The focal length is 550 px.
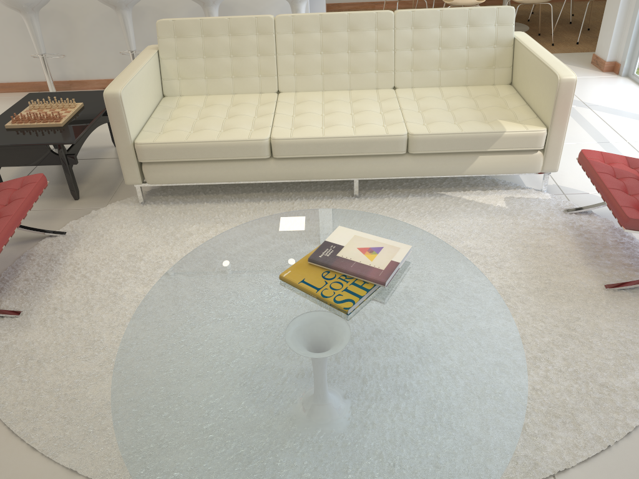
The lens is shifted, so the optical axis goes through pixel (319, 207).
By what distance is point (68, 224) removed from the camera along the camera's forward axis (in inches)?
127

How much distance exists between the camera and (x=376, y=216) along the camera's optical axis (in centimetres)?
245

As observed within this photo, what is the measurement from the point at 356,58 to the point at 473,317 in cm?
226

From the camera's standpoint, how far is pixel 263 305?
1.97 m

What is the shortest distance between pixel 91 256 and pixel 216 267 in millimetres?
1131

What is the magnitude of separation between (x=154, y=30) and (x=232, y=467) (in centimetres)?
446

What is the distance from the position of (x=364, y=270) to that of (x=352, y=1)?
665 centimetres

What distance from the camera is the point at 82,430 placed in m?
2.02

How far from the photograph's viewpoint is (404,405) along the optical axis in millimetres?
1584

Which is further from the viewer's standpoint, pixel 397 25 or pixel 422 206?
pixel 397 25

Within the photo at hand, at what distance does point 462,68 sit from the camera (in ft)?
12.1

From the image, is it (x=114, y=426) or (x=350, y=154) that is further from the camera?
(x=350, y=154)

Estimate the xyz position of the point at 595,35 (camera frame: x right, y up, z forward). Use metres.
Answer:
(3.14, 1.95, 6.29)

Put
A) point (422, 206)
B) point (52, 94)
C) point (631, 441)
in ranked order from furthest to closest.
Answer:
point (52, 94)
point (422, 206)
point (631, 441)

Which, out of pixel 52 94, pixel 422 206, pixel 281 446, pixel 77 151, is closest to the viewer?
pixel 281 446

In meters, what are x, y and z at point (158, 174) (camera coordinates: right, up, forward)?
(-0.95, 0.19, 3.25)

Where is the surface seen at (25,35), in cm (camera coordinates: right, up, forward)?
(-270, 157, 508)

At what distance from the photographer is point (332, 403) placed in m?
1.60

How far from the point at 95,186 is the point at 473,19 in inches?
106

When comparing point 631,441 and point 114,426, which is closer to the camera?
point 114,426

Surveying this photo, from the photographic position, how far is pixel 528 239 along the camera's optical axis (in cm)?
293

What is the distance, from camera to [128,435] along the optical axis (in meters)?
1.53

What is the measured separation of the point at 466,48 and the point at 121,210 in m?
2.43
